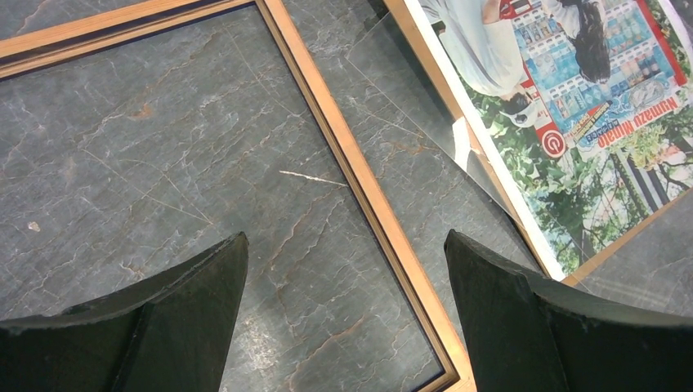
- For alignment with the pane seen at (167, 154), is a rightward move of the end effector required? (Y/N)
- N
- What's the depth to the pane seen at (167, 154)? Answer in m. Roughly is fine.
- roughly 0.31m
